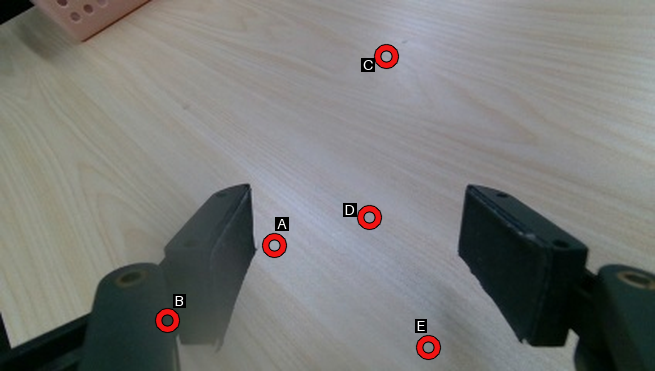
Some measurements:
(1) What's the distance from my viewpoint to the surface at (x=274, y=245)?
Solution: Approx. 16.3 cm
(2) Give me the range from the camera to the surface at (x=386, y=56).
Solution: Approx. 22.7 cm
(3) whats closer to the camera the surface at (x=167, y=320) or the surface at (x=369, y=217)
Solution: The surface at (x=167, y=320)
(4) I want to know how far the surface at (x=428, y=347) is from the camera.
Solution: Approx. 12.5 cm
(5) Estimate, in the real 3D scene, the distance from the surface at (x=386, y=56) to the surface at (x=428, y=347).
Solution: Approx. 17.9 cm
